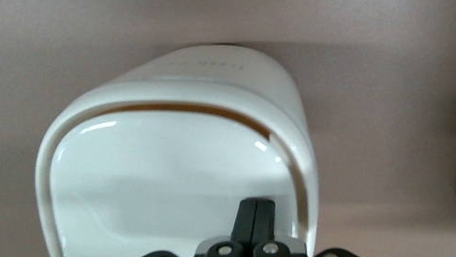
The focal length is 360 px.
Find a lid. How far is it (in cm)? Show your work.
Pixel: (146, 180)
Edge pixels: (40, 212), (287, 155)
Apparent span = sqrt((287 - 40)^2 + (212 - 155)^2) = 253 px
Real span: about 11.7 cm
Distance from the camera = focal length * real span / apparent span = 360 * 11.7 / 253 = 16.6 cm
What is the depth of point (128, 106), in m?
0.150
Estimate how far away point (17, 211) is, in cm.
32.6
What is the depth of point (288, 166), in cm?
15.2
